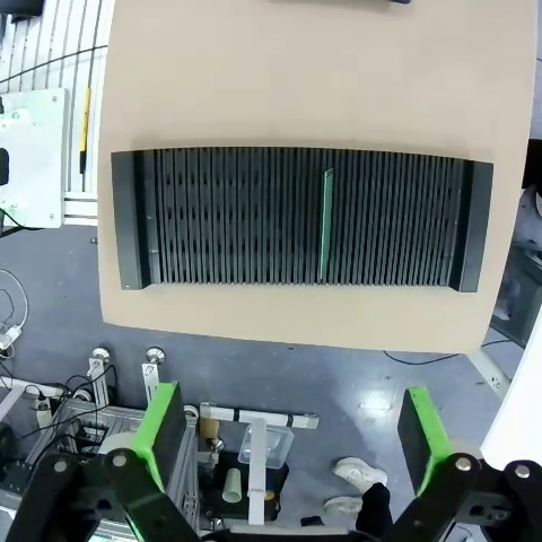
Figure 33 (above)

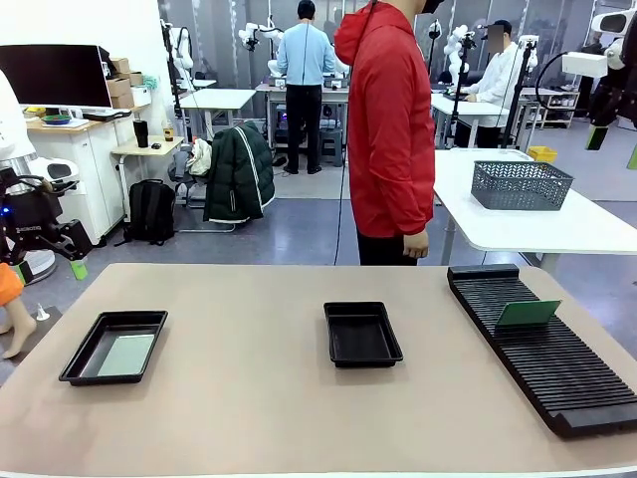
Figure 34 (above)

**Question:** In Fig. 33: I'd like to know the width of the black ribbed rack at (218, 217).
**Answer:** Roughly 7.0 inches

